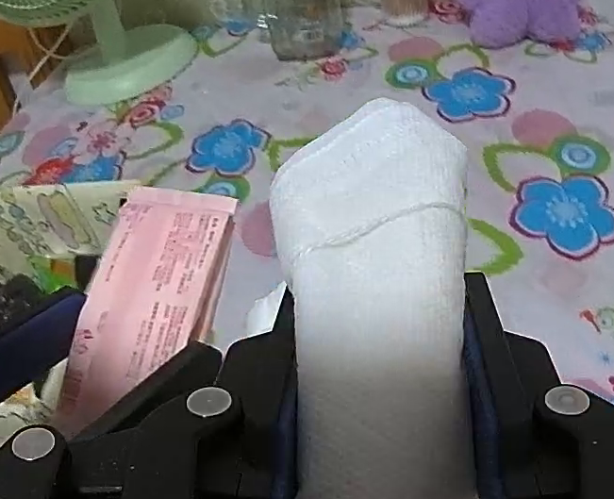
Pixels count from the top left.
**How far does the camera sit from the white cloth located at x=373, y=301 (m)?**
The distance between the lens and the white cloth located at x=373, y=301 is 0.099 metres.

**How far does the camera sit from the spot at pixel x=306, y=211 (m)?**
The distance between the lens and the spot at pixel x=306, y=211 is 0.114 metres.

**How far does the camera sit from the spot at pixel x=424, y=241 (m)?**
The distance between the lens and the spot at pixel x=424, y=241 is 0.103 metres.

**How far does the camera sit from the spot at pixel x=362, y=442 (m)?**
The distance between the lens and the spot at pixel x=362, y=442 is 0.090 metres.

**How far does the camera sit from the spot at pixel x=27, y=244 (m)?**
The distance between the lens and the spot at pixel x=27, y=244 is 0.357 metres.

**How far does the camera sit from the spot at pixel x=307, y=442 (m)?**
The distance between the lens and the spot at pixel x=307, y=442 is 0.092 metres.

